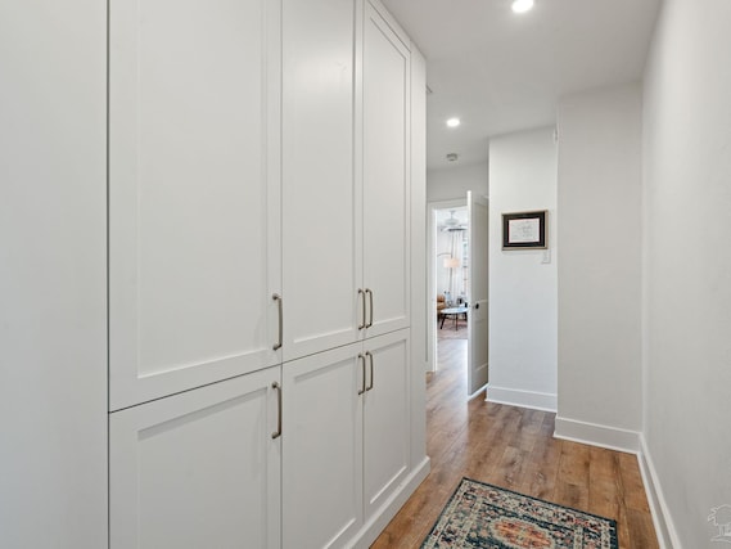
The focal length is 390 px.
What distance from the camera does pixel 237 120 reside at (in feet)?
3.82

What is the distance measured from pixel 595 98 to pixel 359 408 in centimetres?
286

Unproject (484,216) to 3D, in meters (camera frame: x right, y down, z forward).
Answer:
(1.35, -0.65, 4.36)

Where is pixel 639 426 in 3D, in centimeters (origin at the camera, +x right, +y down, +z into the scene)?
(198, 110, 278)

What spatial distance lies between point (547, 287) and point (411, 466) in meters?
2.21

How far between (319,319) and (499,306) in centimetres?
277

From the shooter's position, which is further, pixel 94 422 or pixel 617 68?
pixel 617 68

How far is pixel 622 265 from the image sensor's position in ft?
9.26

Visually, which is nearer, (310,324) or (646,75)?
(310,324)

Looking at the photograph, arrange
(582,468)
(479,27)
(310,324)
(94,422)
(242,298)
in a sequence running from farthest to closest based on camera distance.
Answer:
(582,468), (479,27), (310,324), (242,298), (94,422)

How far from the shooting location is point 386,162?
6.65 feet

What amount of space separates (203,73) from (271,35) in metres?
0.35

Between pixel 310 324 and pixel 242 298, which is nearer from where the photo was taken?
pixel 242 298

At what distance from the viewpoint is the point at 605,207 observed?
9.42ft

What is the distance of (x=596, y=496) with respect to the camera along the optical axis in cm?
223

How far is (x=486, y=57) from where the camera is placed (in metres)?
2.46

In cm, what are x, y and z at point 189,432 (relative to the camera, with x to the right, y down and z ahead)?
(-47, 42, 104)

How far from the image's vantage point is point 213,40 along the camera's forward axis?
109 cm

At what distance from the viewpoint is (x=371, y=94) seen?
74.4 inches

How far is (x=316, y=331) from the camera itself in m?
1.51

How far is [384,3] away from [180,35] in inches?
53.8

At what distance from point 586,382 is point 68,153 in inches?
132

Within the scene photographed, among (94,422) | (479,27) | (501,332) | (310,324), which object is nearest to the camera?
(94,422)
